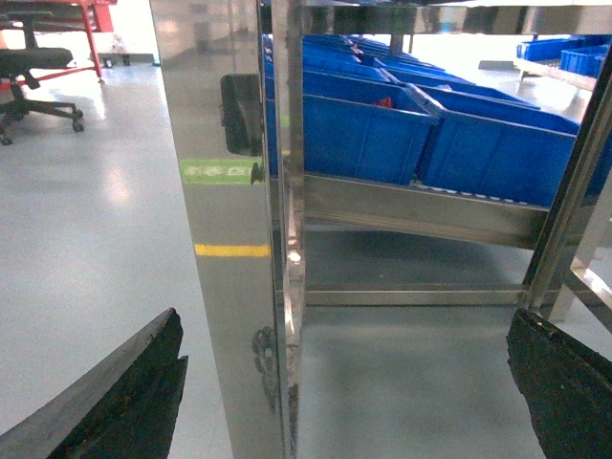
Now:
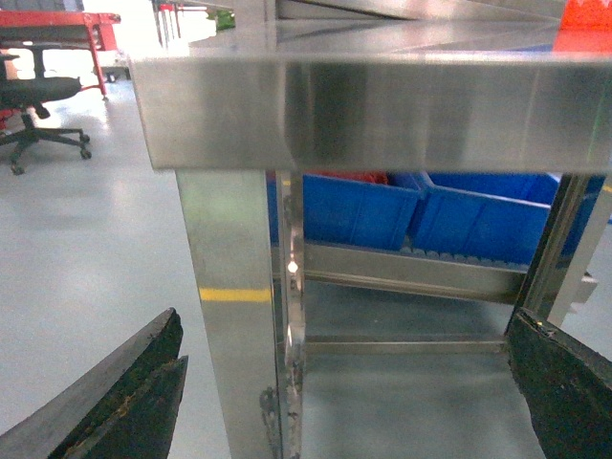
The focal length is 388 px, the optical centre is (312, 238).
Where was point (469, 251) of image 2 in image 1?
[486, 187]
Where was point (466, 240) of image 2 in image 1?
[482, 176]
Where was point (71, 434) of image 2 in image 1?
on the gripper
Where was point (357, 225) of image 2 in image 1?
[362, 156]
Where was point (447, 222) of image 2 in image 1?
[461, 153]
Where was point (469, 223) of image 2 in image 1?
[485, 155]
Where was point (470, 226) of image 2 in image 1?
[487, 158]
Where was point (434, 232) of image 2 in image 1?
[447, 166]
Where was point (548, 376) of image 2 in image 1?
on the gripper
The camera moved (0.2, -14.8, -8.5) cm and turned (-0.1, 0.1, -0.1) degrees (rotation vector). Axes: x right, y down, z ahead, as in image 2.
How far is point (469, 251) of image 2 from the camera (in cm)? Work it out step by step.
Same point in image 1: (486, 187)
Lens distortion: small
Without the rotation = (486, 187) rotated by (0.1, -0.1, 0.1) degrees = (485, 187)
Disparity in y = 187 − 251 = -64 px
Pixels from centre = 187 − 238 = -51 px
Depth = (focal length × move down − pixels from centre × move ahead) ÷ disparity = (388 × (-14.8) − (-51) × (-8.5)) ÷ (-64) = (-5742.4 − 433.5) ÷ (-64) = -6175.9 ÷ (-64) = 96.5 cm
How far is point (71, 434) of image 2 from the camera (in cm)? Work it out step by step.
Same point in image 1: it moves with the camera, so can't triangulate
Estimated depth ≈ 6.2 cm
